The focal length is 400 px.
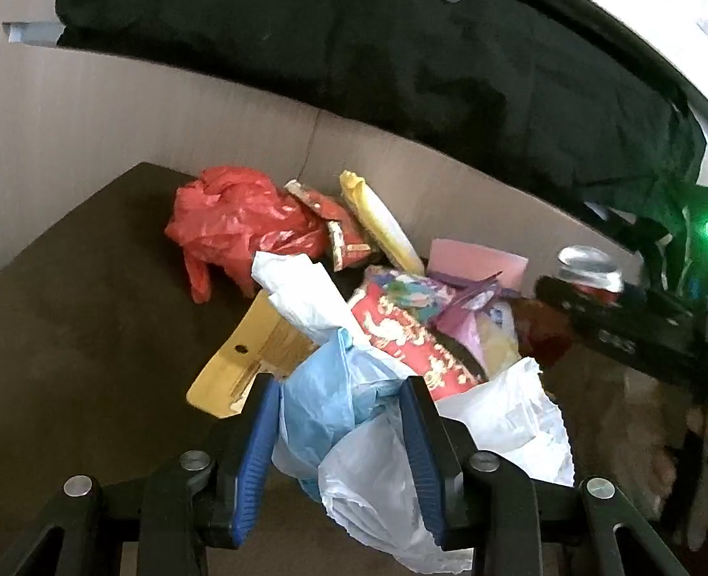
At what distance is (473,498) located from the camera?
0.07 m

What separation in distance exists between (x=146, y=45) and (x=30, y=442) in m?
0.34

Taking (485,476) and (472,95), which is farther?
(472,95)

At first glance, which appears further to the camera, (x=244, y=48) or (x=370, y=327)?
(x=244, y=48)

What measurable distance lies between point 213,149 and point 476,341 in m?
0.30

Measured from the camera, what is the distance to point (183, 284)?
0.799 ft

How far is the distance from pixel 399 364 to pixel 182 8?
1.098 feet

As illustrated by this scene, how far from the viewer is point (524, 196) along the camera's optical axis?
0.34m

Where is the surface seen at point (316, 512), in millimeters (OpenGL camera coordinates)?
(-16, -104, -164)

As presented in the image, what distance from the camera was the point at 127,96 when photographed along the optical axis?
32.1 centimetres

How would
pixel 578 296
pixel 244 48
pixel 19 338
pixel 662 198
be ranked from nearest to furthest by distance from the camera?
pixel 19 338, pixel 578 296, pixel 244 48, pixel 662 198

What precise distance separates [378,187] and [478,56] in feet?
0.49

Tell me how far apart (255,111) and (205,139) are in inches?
2.34

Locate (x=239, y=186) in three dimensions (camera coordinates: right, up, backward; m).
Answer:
(-0.072, 0.064, -0.238)

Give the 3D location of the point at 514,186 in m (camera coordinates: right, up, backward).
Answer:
(0.149, 0.093, -0.340)

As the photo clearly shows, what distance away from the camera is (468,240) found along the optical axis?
378mm

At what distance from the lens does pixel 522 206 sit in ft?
1.15

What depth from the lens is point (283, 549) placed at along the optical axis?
14.4 centimetres

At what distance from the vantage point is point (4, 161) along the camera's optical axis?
369 millimetres

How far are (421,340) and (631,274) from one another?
34.0 cm

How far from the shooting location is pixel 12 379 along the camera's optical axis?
0.14 metres

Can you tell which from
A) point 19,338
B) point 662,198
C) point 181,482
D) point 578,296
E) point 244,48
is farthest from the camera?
point 662,198
